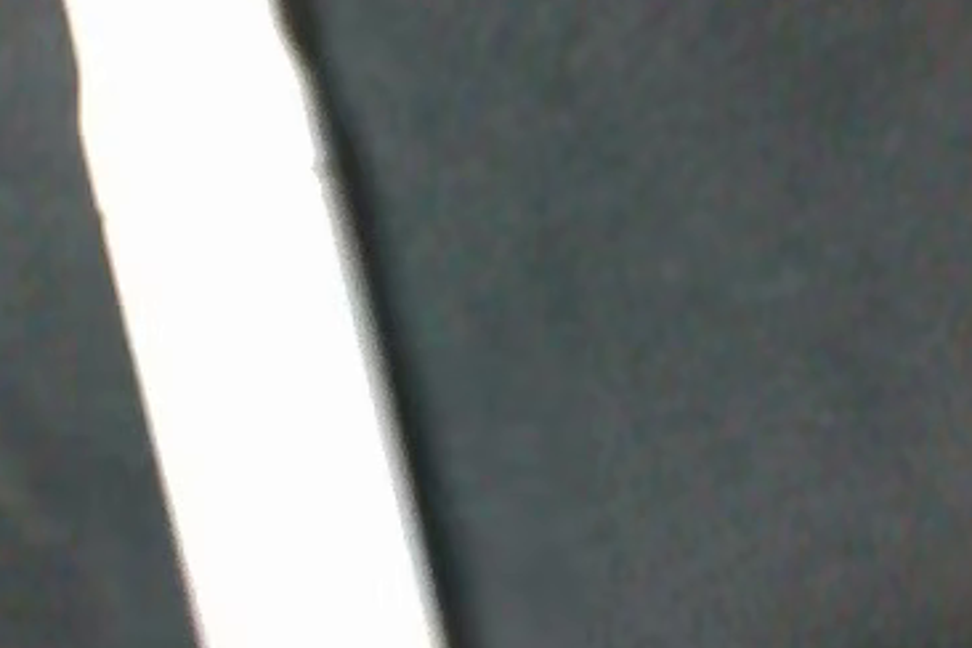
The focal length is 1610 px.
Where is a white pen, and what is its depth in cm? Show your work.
Position in the image: (200, 131)
Edges: (127, 337), (357, 283)
Span in the image = √((357 − 127)² + (337 − 283)²) = 236 px
Real span ≈ 1.8 cm
Depth = focal length × real span ÷ span in the image = 1610 × 1.8 ÷ 236 = 12.3 cm
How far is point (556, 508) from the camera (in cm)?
13.2
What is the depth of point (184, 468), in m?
0.12
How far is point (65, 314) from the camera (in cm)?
13.0
